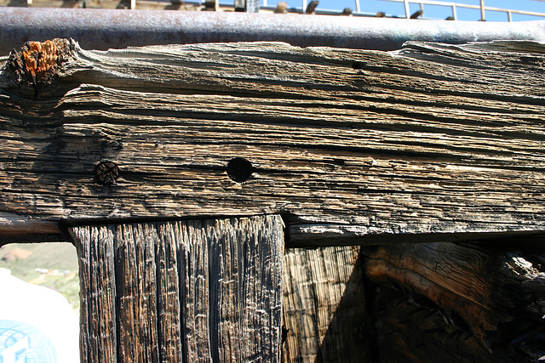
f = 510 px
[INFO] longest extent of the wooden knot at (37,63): 2.8 inches
